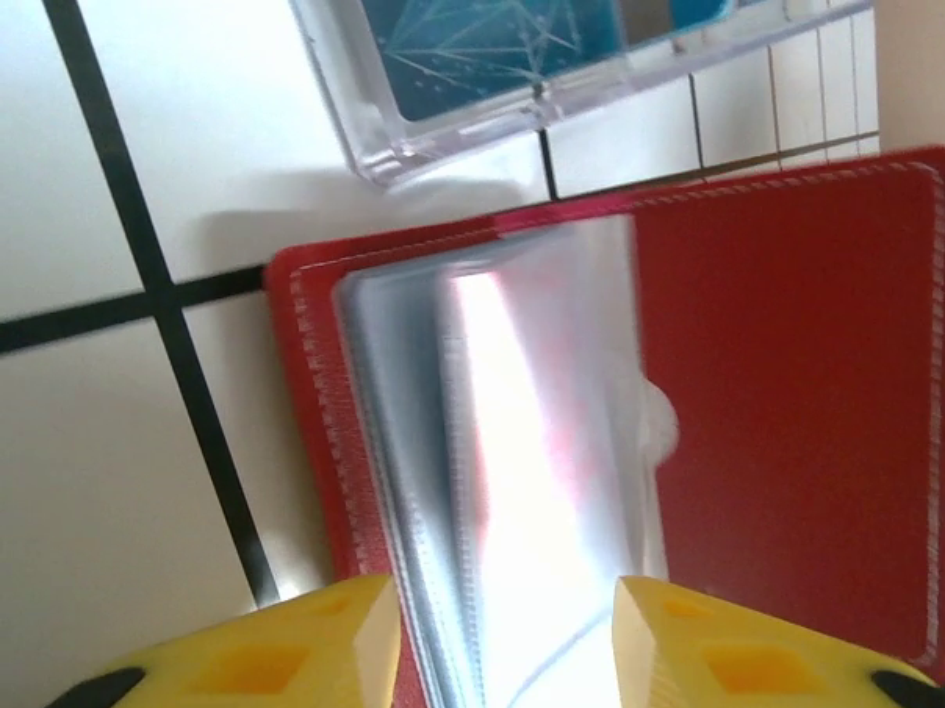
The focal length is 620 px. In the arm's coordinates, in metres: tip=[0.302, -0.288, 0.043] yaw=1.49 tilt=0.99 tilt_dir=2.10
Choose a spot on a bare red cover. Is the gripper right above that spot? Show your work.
Bare red cover: pixel (798, 391)
Spot straight below the gripper: (421, 581)
Offset right in the image ≈ 0.069 m
Offset up in the image ≈ 0.033 m
Image right, in the arm's axes = (cos(yaw), sin(yaw)) = (cos(1.49), sin(1.49)) = (0.081, 0.997)
Image up, in the arm's axes = (-sin(yaw), cos(yaw)) = (-0.997, 0.081)
Move = offset right × image right + offset up × image up = 0.069 × (0.081, 0.997) + 0.033 × (-0.997, 0.081) = (-0.027, 0.071) m
Goal = tip + move = (0.302, -0.288) + (-0.027, 0.071) = (0.275, -0.217) m
Distance to move = √((-0.027)² + 0.071²) = 0.076 m
Lined up (within 0.02 m)? 0.076 ≥ 0.02, so no
